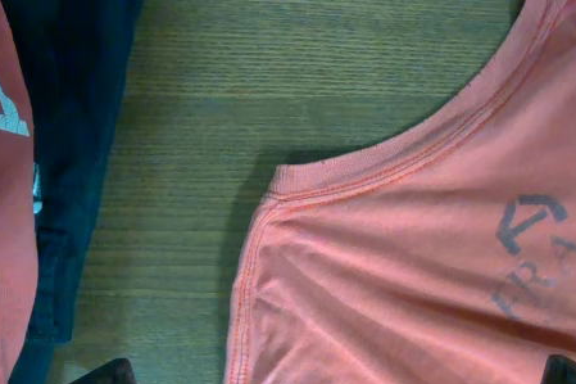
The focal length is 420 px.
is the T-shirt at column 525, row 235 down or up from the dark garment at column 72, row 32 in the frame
Down.
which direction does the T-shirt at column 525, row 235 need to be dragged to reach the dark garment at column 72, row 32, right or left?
Left.
